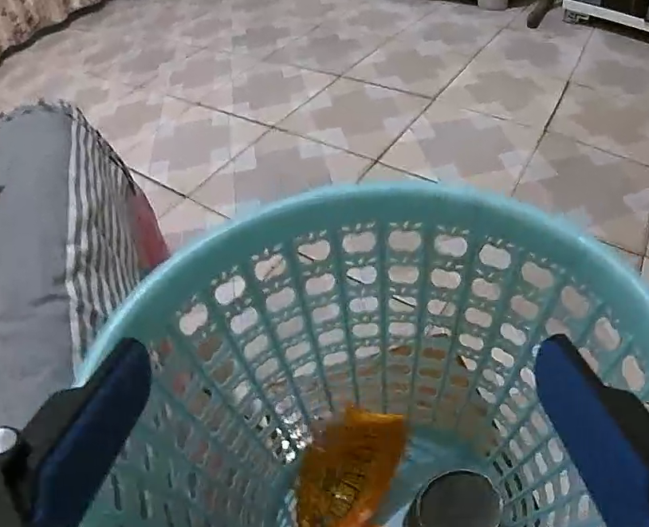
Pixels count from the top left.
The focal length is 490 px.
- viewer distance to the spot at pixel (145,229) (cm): 50.4
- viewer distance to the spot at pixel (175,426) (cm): 22.9
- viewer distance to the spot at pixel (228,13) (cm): 185.6
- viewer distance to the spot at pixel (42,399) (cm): 19.9
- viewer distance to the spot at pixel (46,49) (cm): 194.1
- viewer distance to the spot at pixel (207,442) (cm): 25.9
